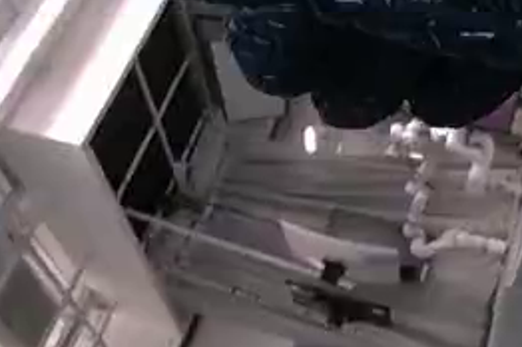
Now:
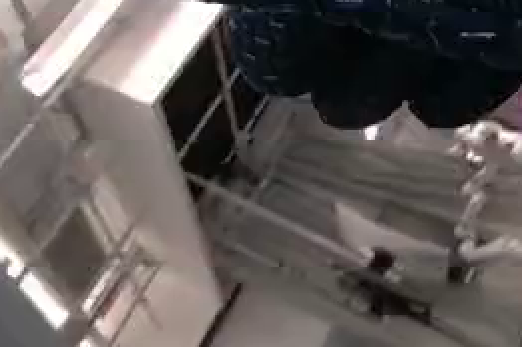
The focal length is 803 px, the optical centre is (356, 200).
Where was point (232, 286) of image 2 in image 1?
[189, 316]
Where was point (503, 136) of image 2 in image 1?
[434, 132]
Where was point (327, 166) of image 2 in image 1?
[269, 185]
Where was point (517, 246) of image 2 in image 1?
[465, 236]
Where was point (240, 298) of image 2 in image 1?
[198, 327]
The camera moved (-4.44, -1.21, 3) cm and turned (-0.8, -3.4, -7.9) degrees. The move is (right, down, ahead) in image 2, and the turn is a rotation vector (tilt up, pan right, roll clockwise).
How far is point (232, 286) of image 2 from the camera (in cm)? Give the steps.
Same point in image 1: (189, 316)
Lens distortion: small
With the camera's turn undone = (189, 316) rotated by (0.8, 3.4, 7.9) degrees = (225, 283)
Parallax in x = 225 − 232 = -7 px, too small to triangulate
Depth by eye ≈ 492.7 cm
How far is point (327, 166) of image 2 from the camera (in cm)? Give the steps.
Same point in image 1: (269, 185)
Lens distortion: small
With the camera's turn undone = (269, 185) rotated by (0.8, 3.4, 7.9) degrees = (320, 165)
Parallax in x = 320 − 327 = -7 px, too small to triangulate
Depth by eye ≈ 527.5 cm
